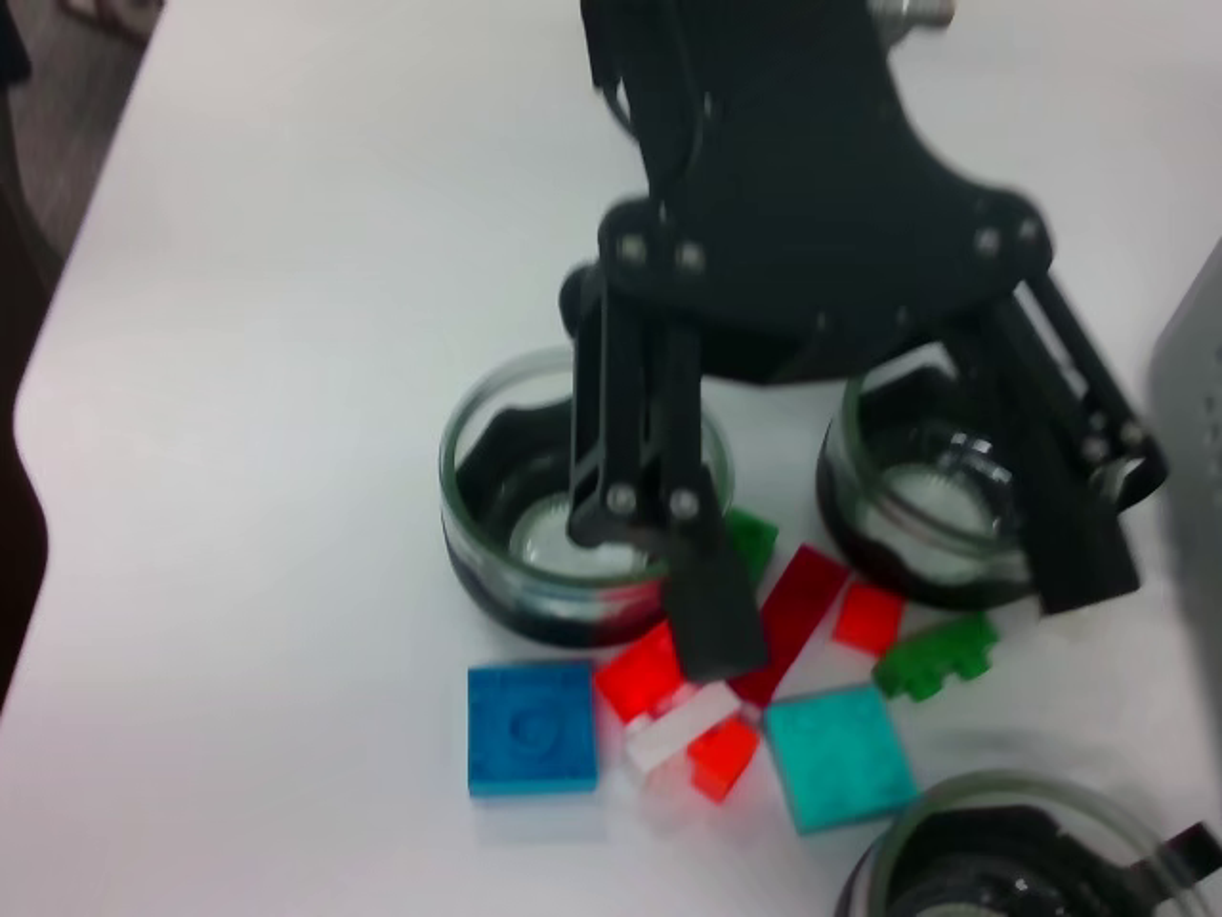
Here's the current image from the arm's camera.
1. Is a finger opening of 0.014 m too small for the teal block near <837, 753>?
yes
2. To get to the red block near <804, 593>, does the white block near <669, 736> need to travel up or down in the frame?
up
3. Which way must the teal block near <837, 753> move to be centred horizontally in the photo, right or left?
left
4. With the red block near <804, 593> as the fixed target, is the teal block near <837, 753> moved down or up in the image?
up
